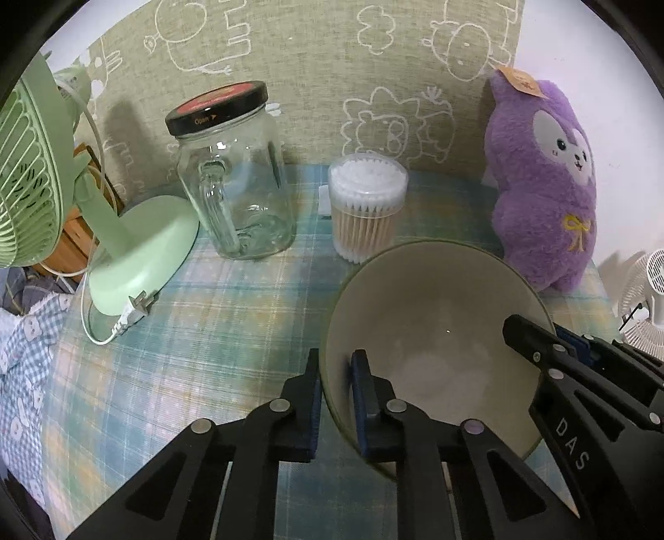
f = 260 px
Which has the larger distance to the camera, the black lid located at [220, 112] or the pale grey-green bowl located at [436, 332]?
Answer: pale grey-green bowl
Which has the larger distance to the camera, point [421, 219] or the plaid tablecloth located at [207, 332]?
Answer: point [421, 219]
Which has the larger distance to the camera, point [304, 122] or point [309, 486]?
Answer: point [304, 122]
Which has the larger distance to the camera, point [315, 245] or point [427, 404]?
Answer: point [315, 245]
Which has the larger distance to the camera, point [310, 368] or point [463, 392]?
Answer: point [463, 392]
